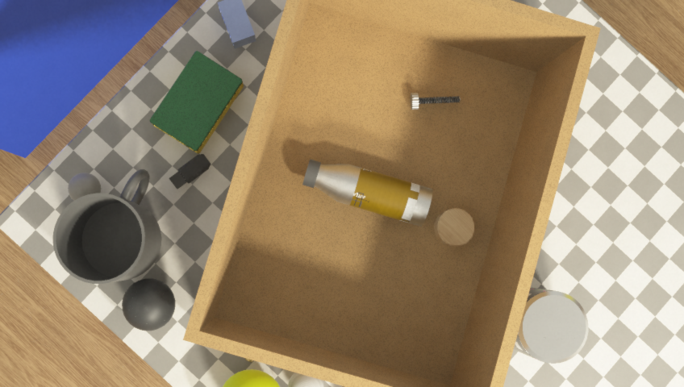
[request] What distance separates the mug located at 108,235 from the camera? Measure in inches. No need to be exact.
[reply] 38 inches
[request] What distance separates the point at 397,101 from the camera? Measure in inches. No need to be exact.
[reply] 39 inches
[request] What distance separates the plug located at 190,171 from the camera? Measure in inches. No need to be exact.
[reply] 38 inches
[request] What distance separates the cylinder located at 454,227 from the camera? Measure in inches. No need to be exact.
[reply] 38 inches
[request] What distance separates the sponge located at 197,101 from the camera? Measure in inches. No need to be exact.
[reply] 37 inches
